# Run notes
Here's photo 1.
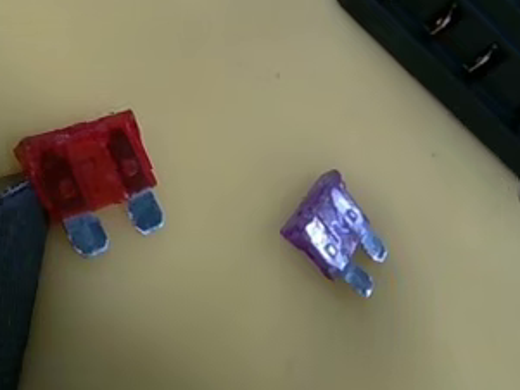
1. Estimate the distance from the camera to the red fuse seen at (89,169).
3.7 inches
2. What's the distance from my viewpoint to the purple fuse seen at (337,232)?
4.7 inches
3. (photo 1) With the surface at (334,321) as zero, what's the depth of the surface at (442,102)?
2.5 inches
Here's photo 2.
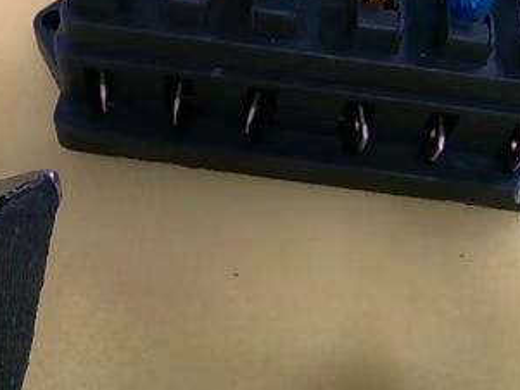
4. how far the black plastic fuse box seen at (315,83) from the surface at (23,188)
2.1 inches
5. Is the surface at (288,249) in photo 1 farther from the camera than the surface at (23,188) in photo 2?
yes
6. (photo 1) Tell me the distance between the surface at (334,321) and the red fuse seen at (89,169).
1.9 inches
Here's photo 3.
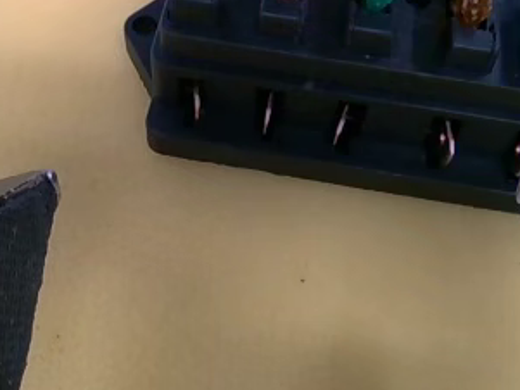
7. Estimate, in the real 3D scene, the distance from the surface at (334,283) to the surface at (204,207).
1.1 inches
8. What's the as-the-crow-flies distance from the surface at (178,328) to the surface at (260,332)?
0.6 inches
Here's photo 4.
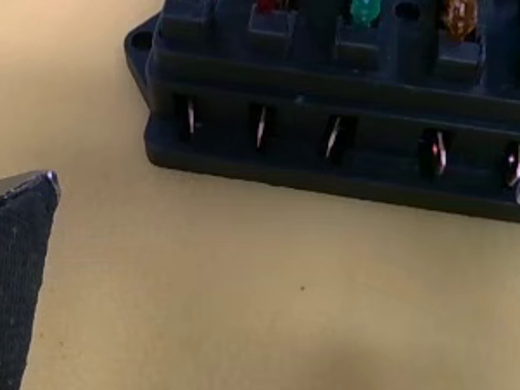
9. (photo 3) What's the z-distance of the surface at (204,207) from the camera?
5.3 inches
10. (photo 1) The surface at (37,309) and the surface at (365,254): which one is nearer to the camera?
the surface at (37,309)
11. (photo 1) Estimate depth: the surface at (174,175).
4.3 inches
